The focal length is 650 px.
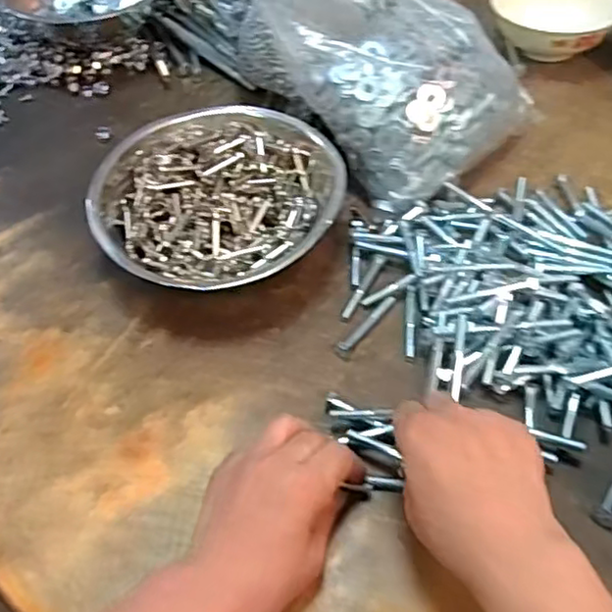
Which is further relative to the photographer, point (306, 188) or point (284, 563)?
point (306, 188)

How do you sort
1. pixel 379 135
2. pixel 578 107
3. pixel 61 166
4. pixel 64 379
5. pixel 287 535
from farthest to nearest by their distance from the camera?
pixel 578 107
pixel 61 166
pixel 379 135
pixel 64 379
pixel 287 535

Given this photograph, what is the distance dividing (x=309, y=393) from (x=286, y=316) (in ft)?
0.243

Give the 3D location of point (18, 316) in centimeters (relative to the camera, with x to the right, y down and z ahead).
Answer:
(-25.0, 0.9, 54.8)

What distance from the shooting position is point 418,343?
0.523 meters

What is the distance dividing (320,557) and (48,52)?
694 millimetres

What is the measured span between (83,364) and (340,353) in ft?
0.673

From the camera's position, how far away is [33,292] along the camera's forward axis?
56.4 centimetres

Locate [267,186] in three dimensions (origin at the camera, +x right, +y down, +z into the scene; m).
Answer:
(-0.036, -0.111, 0.597)

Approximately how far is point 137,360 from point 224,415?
0.087 meters

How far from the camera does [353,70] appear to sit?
576mm

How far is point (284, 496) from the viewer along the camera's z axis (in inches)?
15.05

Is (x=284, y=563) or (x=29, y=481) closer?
(x=284, y=563)

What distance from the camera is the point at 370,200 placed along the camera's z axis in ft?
2.044

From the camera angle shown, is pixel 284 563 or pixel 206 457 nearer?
pixel 284 563

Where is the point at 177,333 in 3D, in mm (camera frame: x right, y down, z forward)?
(-107, 23, 536)

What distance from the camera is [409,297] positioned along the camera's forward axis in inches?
21.67

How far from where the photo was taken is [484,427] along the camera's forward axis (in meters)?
0.383

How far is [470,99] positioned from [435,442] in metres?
0.338

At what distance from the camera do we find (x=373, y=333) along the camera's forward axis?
0.535 metres

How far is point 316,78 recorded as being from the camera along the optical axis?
0.586m

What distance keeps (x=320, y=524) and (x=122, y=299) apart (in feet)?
0.870

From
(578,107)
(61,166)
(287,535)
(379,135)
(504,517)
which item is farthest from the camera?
(578,107)
